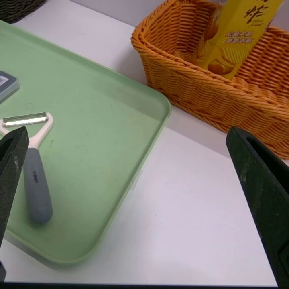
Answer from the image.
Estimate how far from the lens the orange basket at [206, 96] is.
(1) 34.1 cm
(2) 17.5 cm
1
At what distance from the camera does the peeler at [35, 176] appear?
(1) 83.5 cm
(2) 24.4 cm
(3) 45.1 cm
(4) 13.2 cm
2
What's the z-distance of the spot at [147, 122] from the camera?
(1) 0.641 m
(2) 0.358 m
2
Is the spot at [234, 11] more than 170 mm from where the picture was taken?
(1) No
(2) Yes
2
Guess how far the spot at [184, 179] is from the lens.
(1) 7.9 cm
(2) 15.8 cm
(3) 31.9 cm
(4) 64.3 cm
3
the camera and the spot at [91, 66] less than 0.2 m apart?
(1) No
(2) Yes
1
